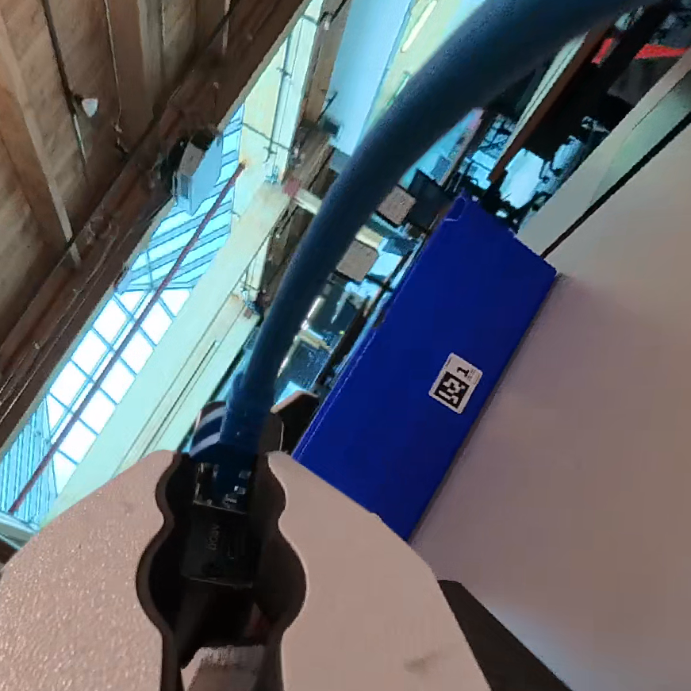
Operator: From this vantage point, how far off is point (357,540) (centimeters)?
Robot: 9.9cm
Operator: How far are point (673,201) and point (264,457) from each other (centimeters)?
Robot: 39.3cm
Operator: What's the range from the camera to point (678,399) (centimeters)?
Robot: 27.8cm
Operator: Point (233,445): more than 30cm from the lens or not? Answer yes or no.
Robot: no
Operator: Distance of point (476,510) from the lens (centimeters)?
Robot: 39.5cm
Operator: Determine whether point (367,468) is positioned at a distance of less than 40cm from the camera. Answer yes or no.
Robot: no
